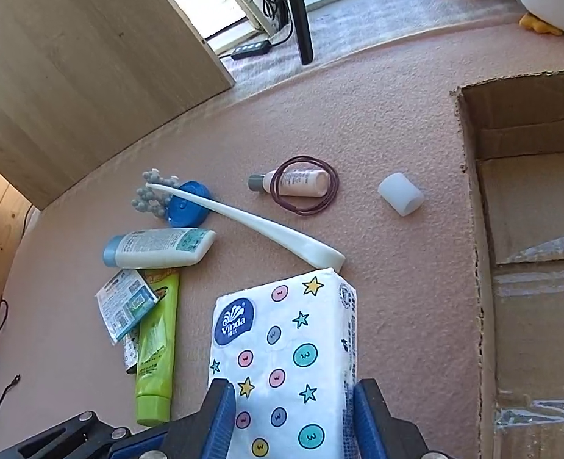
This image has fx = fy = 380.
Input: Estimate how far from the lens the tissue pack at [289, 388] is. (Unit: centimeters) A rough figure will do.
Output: 11
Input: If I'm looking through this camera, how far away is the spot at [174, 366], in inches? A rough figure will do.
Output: 11
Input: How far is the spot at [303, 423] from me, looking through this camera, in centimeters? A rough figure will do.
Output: 10
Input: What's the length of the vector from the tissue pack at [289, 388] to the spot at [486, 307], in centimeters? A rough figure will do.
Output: 9
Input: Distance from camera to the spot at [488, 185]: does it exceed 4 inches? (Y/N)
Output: Y.
